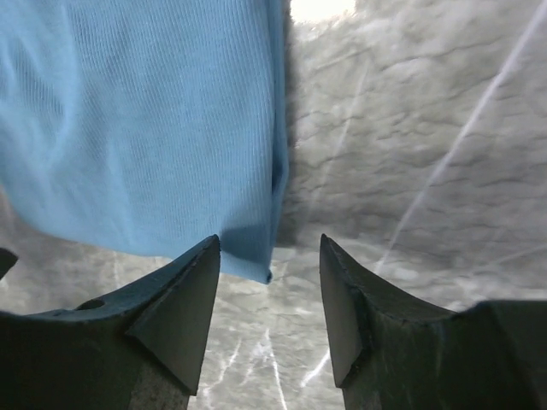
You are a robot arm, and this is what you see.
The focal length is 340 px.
point (432,120) or point (126,268) farther away: Point (126,268)
distance from camera to point (244,63): 127 millimeters
camera range to point (427,336): 44 millimeters
which nearer point (196,215) vs point (311,339): Point (196,215)
3D distance between point (241,59) and point (126,268): 172 millimeters
point (241,59) camera depth: 126 millimeters
distance point (311,339) to point (427,336): 165 millimeters
